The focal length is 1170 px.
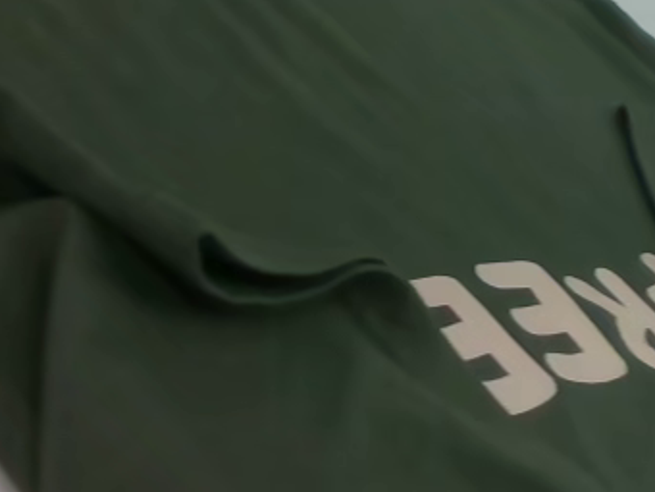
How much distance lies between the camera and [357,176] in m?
0.384

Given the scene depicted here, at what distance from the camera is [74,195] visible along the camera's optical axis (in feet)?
0.902

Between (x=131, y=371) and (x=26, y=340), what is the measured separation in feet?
0.078

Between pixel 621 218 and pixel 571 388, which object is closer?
pixel 571 388

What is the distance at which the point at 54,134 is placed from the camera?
278mm

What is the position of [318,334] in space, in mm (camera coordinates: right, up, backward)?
(-2, -23, -300)

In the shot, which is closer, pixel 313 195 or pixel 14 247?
pixel 14 247

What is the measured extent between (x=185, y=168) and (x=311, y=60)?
104 mm

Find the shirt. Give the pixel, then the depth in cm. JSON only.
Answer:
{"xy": [301, 45], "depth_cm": 43.8}

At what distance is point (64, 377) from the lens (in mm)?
241

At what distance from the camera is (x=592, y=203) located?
0.446m

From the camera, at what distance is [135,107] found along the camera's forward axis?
1.179ft

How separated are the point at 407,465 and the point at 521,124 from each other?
0.226 m

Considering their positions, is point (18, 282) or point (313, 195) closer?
point (18, 282)

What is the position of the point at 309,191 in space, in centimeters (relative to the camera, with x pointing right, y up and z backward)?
(-0.6, 1.7, -36.4)

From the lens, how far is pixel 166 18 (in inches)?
16.13

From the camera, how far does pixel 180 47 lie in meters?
0.399
